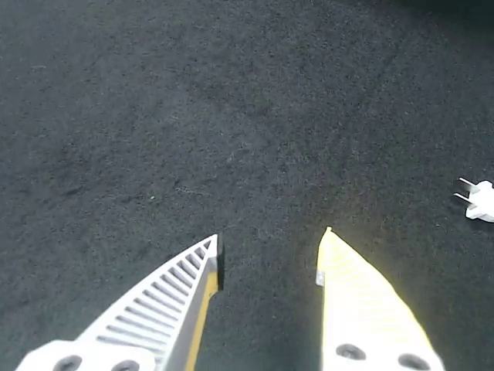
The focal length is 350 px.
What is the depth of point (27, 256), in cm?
18.5
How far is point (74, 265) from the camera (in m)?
0.185
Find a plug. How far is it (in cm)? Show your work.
Position in the image: (479, 201)
Edge pixels: (472, 219), (476, 184)
Apparent span = sqrt((476 - 472)^2 + (219 - 184)^2) = 35 px
True span ≈ 2.3 cm
Distance = focal length * true span / apparent span = 350 * 2.3 / 35 = 23.0 cm
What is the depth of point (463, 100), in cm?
25.5
